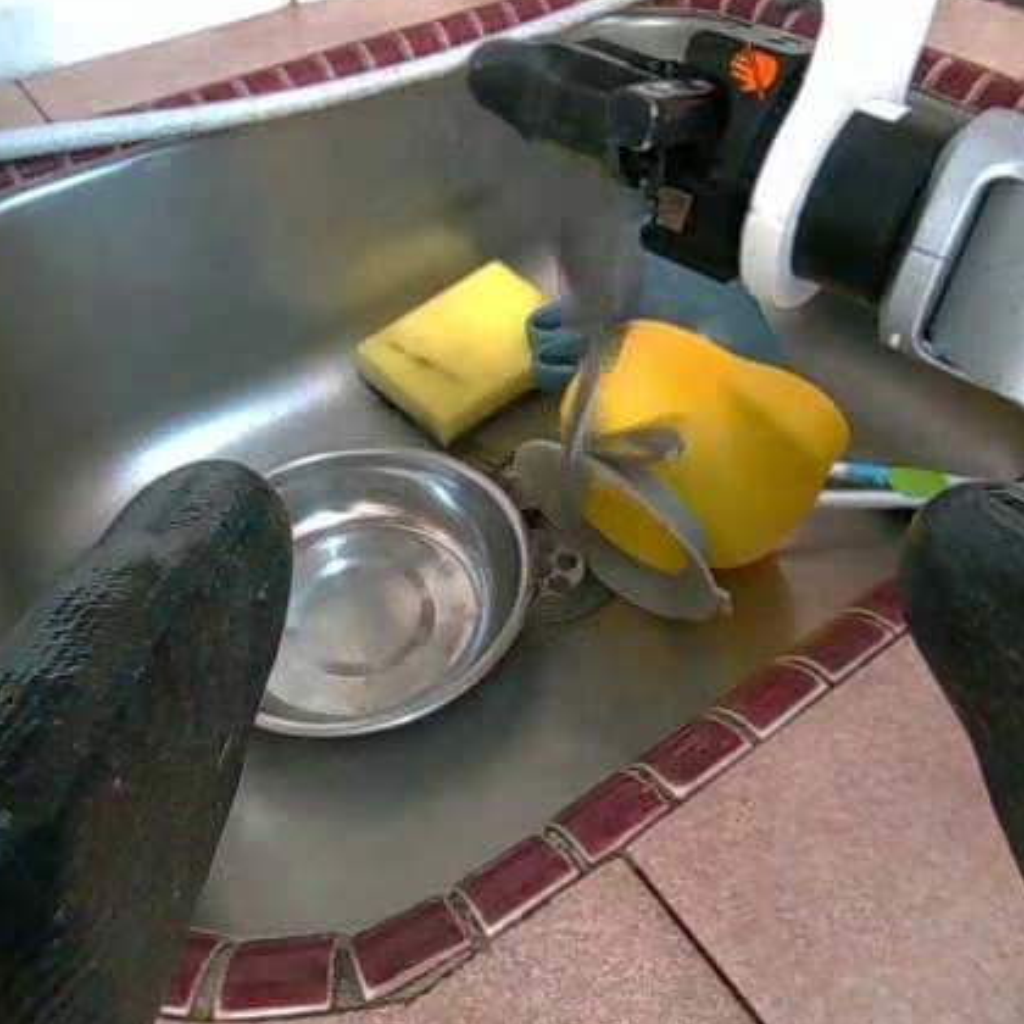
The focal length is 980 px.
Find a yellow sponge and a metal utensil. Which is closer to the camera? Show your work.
Yellow sponge: pixel (457, 352), depth ≈ 47.1 cm
Metal utensil: pixel (600, 505), depth ≈ 37.5 cm
Comparison: 37.5 < 47.1
Closer to the camera: metal utensil
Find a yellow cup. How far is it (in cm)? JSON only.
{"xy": [705, 440], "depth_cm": 33.9}
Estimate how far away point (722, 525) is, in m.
0.35
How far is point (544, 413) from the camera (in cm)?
46.3
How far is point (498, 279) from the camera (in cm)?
50.0
